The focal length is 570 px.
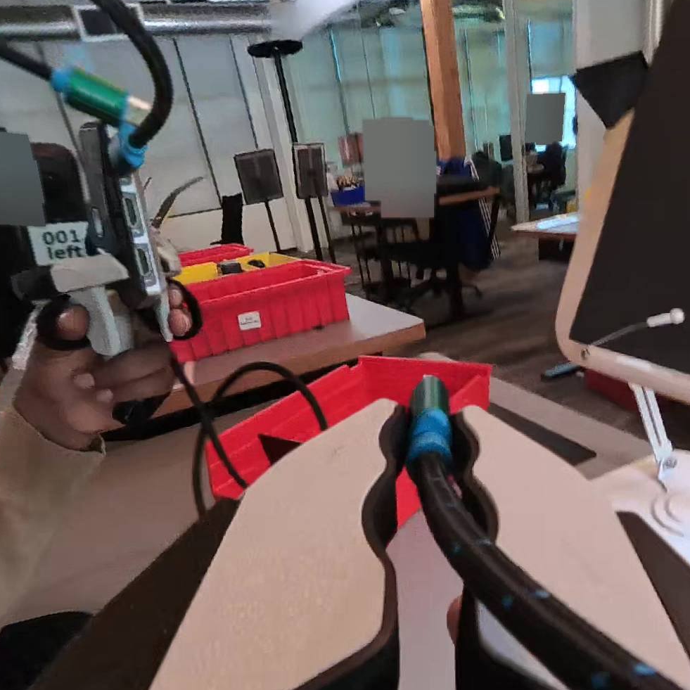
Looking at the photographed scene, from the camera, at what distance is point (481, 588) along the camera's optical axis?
0.072m

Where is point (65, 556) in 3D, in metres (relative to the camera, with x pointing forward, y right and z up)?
(0.669, -0.310, -0.250)

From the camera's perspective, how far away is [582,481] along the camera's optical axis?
94 mm

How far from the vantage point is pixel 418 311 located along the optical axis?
4356mm

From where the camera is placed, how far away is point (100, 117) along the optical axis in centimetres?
33.5

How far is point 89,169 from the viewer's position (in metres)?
0.362

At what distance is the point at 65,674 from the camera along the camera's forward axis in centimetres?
6.7

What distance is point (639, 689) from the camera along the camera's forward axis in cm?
5.4

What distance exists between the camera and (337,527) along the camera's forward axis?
8.7 cm

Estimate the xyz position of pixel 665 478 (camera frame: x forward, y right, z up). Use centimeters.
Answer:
(53.9, 34.1, -14.3)

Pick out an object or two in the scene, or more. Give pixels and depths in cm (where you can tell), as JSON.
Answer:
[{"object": "blue-collared plug", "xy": [128, 150], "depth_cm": 33.6}, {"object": "red bin", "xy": [307, 427]}, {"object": "switch", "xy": [124, 224], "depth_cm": 35.2}]
